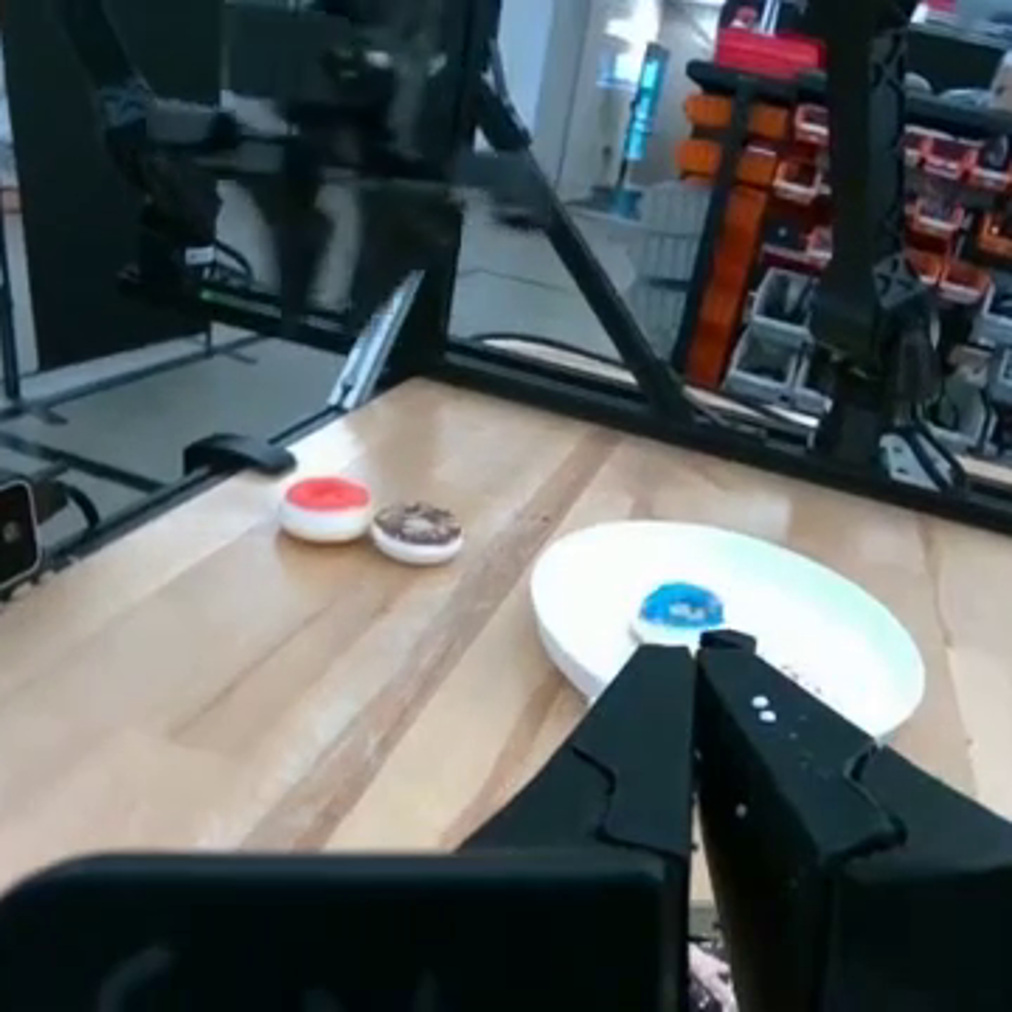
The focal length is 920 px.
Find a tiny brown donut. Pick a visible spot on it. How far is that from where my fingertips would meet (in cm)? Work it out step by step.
Where the fingertips would meet: at (690, 666), depth ≈ 10.9 cm
Tiny brown donut: at (417, 529), depth ≈ 48.8 cm
Ahead = object depth - fingertip depth = 48.8 - 10.9 = 37.9 cm
Right of the fingertips ≈ -10.9 cm
Down from the fingertips ≈ -0.8 cm
Straight-line distance = sqrt(ahead^2 + right^2 + down^2) = sqrt(37.9^2 + (-10.9)^2 + (-0.8)^2) = 39.4 cm
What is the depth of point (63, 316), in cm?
247.4
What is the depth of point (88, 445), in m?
2.257
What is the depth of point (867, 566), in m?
0.590
